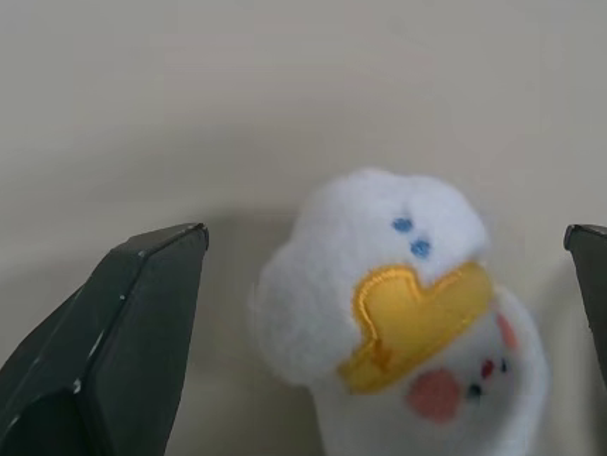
Looking through the camera, the surface at (427, 256) is about 11.5 centimetres away.
The distance separating the surface at (386, 318) and the surface at (436, 396) is roughly 1.8 centimetres.
The estimated distance from the surface at (427, 256) to the surface at (347, 237) is 1.7 centimetres.
The distance between the camera and the surface at (347, 237) comes out to 11.3 centimetres.
